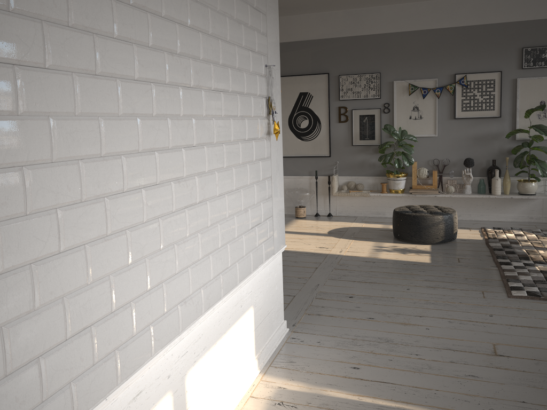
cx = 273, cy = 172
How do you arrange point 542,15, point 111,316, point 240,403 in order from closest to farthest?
point 111,316 → point 240,403 → point 542,15

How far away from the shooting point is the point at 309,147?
7.14 meters

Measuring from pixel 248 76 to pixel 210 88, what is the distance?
455 millimetres

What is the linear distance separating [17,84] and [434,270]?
403cm

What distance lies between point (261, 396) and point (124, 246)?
1.38 meters

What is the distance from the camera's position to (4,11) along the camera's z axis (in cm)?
109

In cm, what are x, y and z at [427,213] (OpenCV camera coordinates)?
(174, 46, 535)

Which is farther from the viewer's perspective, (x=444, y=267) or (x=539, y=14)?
(x=539, y=14)

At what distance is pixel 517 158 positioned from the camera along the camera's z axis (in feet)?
19.8

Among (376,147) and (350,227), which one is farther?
(376,147)

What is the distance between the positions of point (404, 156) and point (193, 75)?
499 centimetres

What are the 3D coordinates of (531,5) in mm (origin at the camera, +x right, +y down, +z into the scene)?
(3289, -2141, 6031)

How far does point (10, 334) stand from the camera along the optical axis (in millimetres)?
1096

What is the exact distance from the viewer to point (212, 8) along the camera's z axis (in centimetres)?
211

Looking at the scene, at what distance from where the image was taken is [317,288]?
4002mm

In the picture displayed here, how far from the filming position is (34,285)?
117cm

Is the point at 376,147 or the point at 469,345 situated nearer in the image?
the point at 469,345

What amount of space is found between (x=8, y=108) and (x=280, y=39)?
636 centimetres

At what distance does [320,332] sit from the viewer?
3170 mm

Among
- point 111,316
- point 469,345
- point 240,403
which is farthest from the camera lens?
point 469,345

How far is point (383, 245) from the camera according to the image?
17.4ft

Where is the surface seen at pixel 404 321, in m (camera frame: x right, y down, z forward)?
(0.91, 1.04, 3.30)

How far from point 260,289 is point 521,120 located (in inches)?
195
